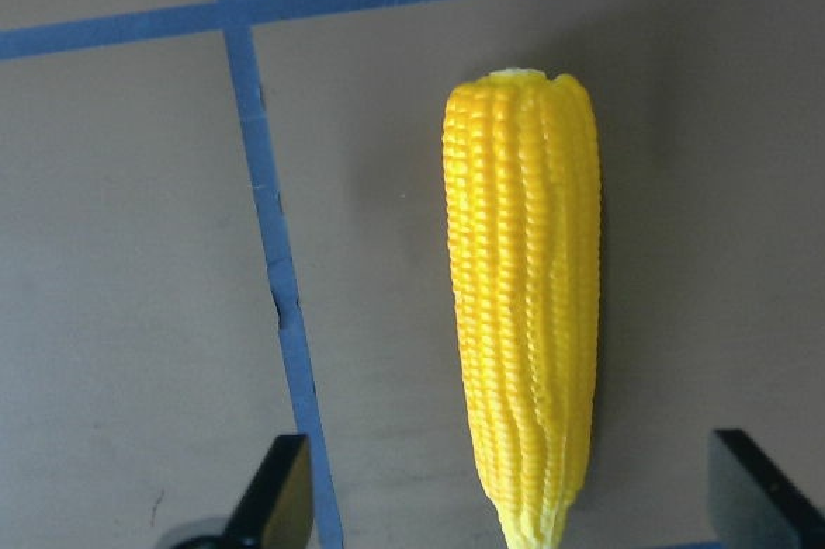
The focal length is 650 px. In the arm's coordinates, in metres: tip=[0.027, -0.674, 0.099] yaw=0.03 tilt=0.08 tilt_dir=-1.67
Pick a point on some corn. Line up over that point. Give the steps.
Corn: at (520, 128)
Spot straight below the gripper: (493, 360)
Offset right in the image: about 0.008 m
Offset up in the image: about 0.075 m
Image right, in the arm's axes = (cos(yaw), sin(yaw)) = (cos(0.03), sin(0.03)) = (1.000, 0.030)
Image up, in the arm's axes = (-sin(yaw), cos(yaw)) = (-0.030, 1.000)
Move = offset right * image right + offset up * image up = 0.008 * (1.000, 0.030) + 0.075 * (-0.030, 1.000) = (0.006, 0.075) m
Target = tip + move = (0.027, -0.674) + (0.006, 0.075) = (0.033, -0.599) m
Length of the move = sqrt(0.006^2 + 0.075^2) = 0.075 m
Lined up before the move (within 0.02 m)? 0.075 >= 0.02, so no
